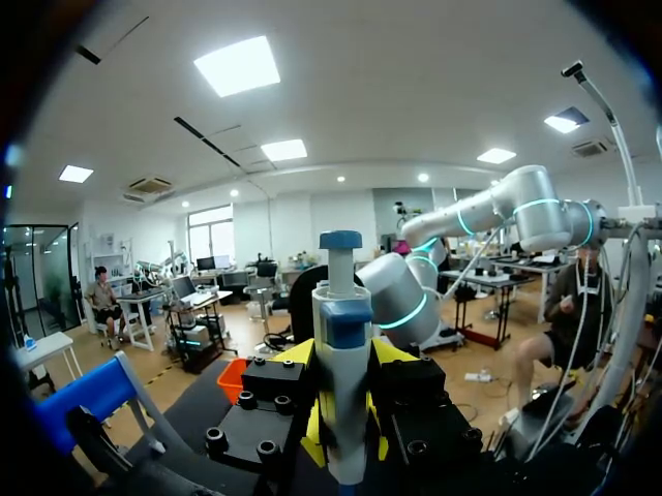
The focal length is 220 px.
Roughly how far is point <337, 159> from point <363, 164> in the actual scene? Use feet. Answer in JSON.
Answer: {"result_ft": 1.6}
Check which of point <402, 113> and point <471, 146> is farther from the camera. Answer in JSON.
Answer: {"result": "point <471, 146>"}
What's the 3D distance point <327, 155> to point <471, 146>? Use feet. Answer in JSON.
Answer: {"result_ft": 8.0}
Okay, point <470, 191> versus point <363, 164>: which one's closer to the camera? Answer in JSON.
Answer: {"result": "point <363, 164>"}
